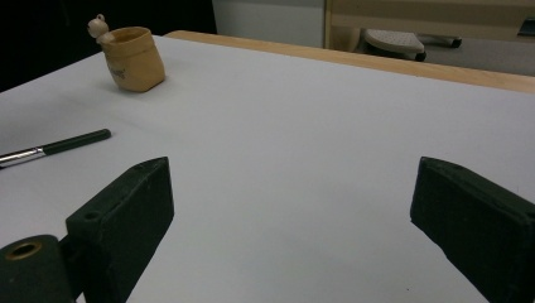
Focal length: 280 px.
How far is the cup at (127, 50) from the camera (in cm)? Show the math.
Real span ≈ 7.6 cm
Edge pixels: (106, 61), (152, 37)
Apparent span = √((152 − 106)² + (61 − 37)²) = 52 px
Distance = focal length × real span / apparent span = 280 × 7.6 / 52 = 40.9 cm
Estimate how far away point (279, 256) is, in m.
0.202
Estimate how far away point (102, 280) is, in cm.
6.2
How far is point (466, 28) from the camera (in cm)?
116.2
